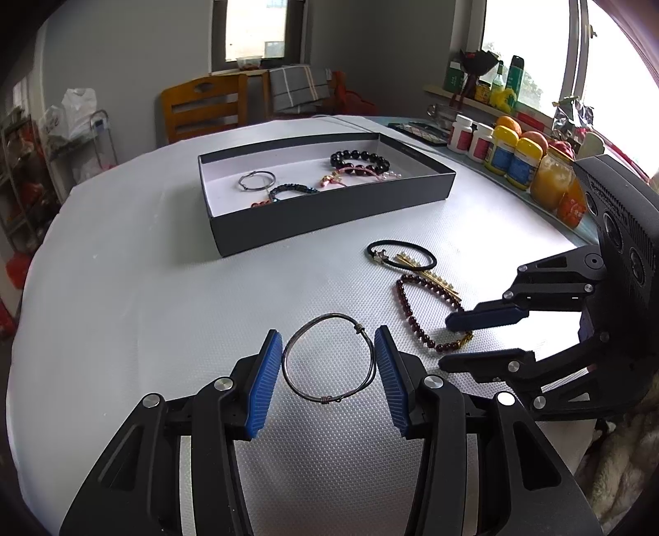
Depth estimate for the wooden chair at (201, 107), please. 89.3cm or so.
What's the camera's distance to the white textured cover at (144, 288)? Approximately 17.2cm.
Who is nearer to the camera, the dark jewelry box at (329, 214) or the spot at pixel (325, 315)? The spot at pixel (325, 315) is in front.
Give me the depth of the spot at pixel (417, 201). Approximately 28.1cm.
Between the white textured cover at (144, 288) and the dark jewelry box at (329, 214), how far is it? About 17.9cm apart.
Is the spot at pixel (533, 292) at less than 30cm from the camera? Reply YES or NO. YES.
